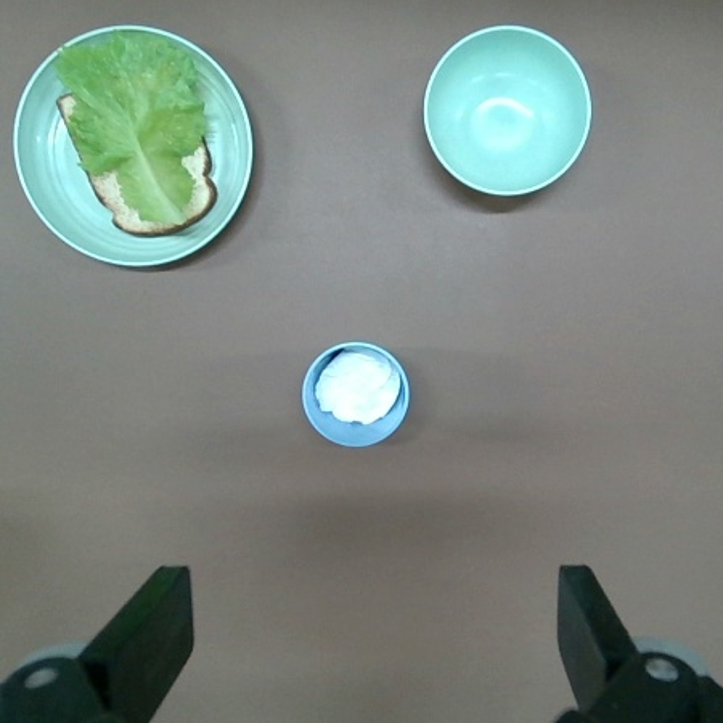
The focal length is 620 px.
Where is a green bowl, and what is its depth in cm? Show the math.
Pixel: (505, 95)
Endpoints: (507, 26), (507, 195)
Apparent span = 195 - 26 = 169 px
Physical span: about 13.3 cm
Distance from the camera = focal length * physical span / apparent span = 620 * 13.3 / 169 = 48.8 cm
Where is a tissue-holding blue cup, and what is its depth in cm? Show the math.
Pixel: (352, 434)
Endpoints: (302, 394), (408, 394)
Apparent span = 408 - 302 = 106 px
Physical span: about 9.2 cm
Distance from the camera = focal length * physical span / apparent span = 620 * 9.2 / 106 = 53.8 cm
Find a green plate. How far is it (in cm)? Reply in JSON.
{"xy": [55, 185], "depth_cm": 53.3}
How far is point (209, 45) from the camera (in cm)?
54.0
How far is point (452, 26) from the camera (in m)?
0.542
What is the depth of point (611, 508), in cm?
57.9
